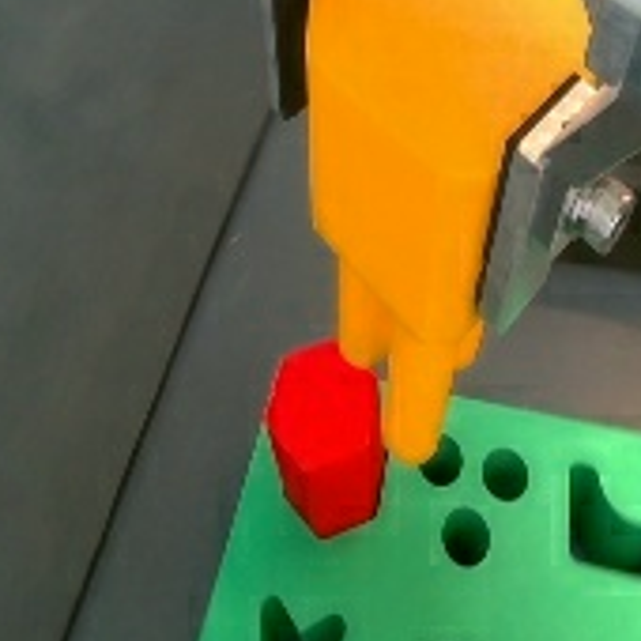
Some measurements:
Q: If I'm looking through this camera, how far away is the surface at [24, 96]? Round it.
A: That's 37 centimetres.
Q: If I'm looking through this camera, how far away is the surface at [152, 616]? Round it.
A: That's 33 centimetres.
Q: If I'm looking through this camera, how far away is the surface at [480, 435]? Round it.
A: That's 29 centimetres.
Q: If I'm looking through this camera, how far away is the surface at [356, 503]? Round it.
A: That's 27 centimetres.
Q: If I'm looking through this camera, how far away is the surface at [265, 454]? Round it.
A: That's 31 centimetres.
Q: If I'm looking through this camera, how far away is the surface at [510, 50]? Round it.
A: That's 12 centimetres.
